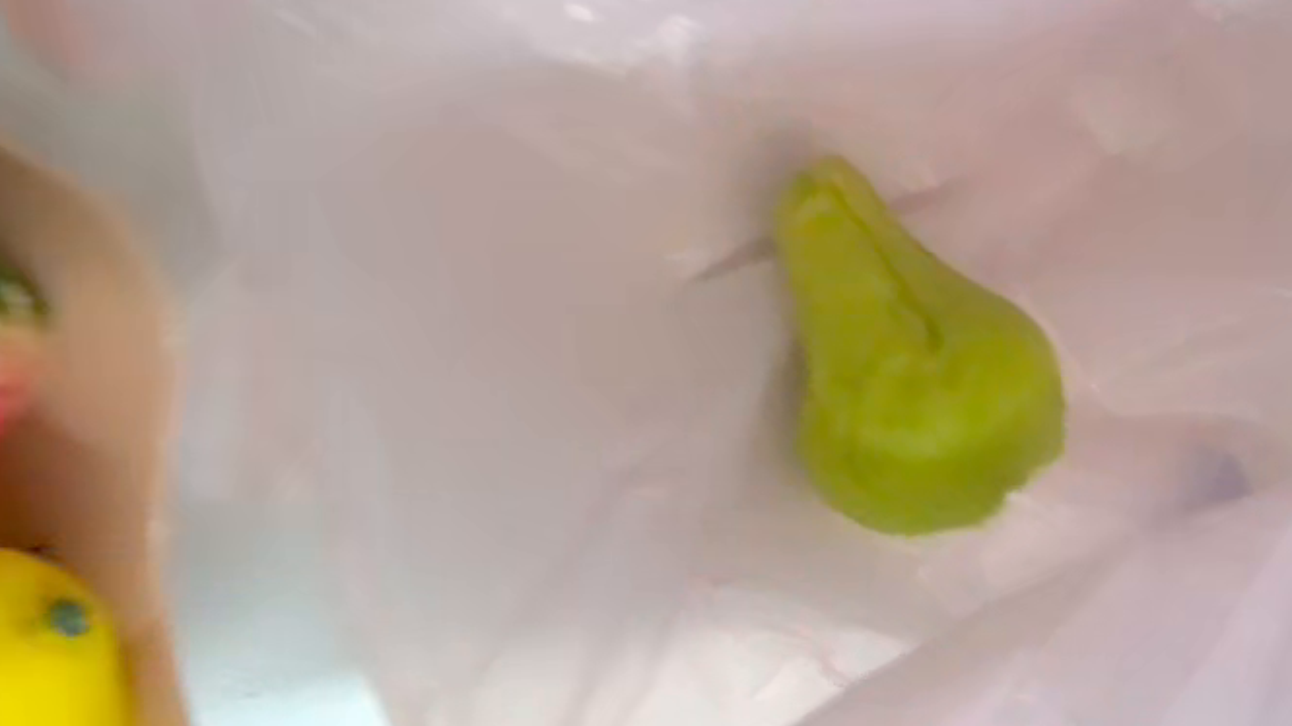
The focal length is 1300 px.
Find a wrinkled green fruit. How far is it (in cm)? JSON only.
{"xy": [925, 362], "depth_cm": 29.2}
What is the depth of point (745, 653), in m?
0.34
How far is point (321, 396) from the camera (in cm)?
29.2
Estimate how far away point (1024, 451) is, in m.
0.30
